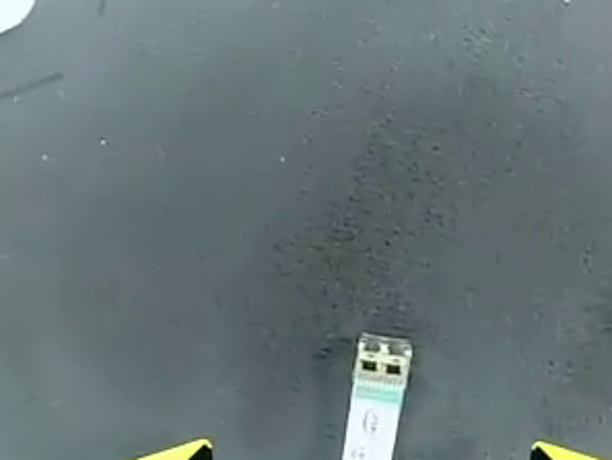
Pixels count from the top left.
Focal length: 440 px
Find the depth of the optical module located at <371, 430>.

0.103 m.

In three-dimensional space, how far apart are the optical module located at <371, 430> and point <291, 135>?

0.082 m.

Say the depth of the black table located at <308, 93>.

0.119 m.

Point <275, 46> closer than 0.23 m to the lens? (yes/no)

Yes.

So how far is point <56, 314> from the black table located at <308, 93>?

0.106 m.

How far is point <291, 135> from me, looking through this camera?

0.119 m.

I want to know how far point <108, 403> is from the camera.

0.120 m.

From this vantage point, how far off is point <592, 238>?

0.103 m.

